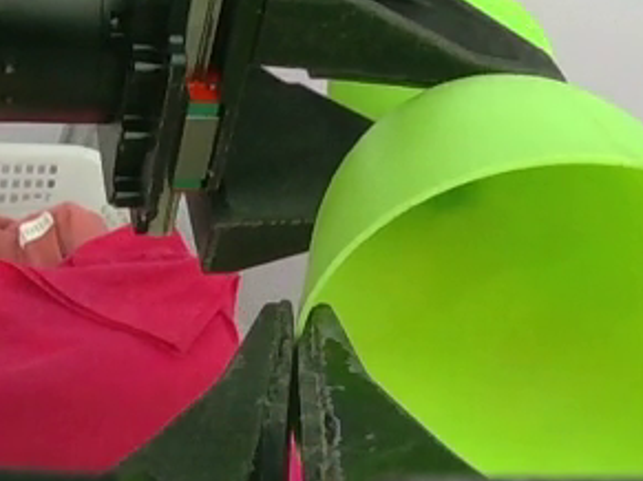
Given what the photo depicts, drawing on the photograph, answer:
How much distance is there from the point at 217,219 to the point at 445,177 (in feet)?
0.301

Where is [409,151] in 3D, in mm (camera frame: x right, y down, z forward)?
(15, -15, 147)

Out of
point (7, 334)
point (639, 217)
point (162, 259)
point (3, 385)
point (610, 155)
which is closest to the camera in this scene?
point (610, 155)

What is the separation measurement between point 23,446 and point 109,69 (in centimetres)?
39.9

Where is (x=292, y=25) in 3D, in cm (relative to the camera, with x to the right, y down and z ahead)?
(-0.6, -4.3, 17.1)

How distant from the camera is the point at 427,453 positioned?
0.086 meters

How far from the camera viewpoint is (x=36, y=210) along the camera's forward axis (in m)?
0.756

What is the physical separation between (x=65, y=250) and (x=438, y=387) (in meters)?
0.556

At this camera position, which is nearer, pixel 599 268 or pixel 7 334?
pixel 599 268

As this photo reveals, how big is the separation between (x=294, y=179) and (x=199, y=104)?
0.157 ft

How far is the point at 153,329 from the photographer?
0.596 metres

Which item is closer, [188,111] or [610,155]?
[610,155]

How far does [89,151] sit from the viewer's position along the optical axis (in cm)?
75.7

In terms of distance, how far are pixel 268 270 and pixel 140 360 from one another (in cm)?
22.0

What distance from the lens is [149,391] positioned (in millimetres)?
576

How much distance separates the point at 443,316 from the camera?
0.194 metres

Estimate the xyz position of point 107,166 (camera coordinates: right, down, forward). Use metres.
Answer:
(-0.054, -0.019, 0.216)

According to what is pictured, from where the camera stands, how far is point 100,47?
0.620 ft

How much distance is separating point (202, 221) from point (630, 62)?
15.52 inches

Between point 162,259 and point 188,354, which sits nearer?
point 188,354

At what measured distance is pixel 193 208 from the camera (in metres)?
0.228

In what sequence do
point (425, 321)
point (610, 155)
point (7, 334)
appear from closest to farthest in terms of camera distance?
point (610, 155) → point (425, 321) → point (7, 334)

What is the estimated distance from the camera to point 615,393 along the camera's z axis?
0.574ft
